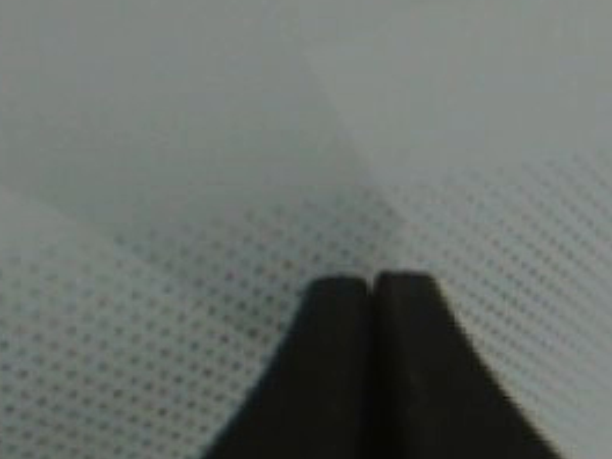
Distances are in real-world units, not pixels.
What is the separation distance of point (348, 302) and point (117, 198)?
0.024 metres

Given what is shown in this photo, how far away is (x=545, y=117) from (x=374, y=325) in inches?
1.31

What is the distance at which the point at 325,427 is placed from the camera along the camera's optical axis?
89mm

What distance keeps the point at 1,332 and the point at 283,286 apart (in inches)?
1.13

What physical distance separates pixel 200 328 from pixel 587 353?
2.30 inches

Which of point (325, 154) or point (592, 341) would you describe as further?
point (592, 341)

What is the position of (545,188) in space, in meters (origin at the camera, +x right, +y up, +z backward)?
(0.028, 0.005, -0.131)

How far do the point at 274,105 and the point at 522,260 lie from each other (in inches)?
1.73

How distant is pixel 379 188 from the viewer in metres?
0.120

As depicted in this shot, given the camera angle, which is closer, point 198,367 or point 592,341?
point 198,367

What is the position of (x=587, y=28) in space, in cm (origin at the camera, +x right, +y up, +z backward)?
(3.0, 2.1, -11.8)

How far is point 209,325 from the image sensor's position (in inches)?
4.85

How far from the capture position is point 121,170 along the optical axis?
106mm

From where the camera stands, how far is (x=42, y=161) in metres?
0.103

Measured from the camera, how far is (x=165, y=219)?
0.367ft

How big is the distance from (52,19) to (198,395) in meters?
0.050

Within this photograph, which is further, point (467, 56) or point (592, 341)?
point (592, 341)

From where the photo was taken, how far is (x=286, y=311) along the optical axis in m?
0.126

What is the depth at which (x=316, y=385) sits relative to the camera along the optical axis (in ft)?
0.312

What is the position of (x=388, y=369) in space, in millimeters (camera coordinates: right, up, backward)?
(7, -12, -99)

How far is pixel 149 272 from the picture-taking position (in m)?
0.116
